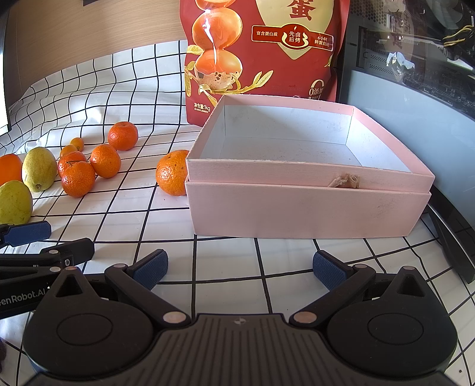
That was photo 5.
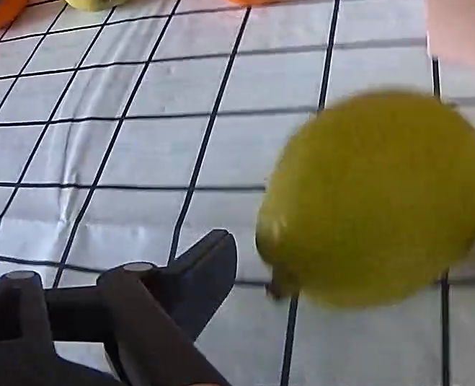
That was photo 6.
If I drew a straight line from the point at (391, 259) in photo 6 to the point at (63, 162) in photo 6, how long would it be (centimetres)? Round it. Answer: about 18 centimeters
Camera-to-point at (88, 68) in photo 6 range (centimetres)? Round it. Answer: about 29 centimeters
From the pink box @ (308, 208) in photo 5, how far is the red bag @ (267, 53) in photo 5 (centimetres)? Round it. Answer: about 24 centimeters
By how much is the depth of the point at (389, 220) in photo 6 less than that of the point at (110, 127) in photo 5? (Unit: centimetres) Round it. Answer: 22 centimeters
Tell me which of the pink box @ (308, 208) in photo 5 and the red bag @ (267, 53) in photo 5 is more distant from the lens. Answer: the red bag
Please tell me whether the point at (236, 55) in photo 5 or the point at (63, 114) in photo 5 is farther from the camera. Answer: the point at (63, 114) in photo 5
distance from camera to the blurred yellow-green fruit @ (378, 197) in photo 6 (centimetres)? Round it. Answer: about 11 centimeters
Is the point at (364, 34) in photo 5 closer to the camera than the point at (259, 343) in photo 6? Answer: no
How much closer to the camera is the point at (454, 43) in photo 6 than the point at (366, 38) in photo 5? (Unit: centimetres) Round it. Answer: 7 centimeters
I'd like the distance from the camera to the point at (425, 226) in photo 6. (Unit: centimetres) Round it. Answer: about 11 centimeters
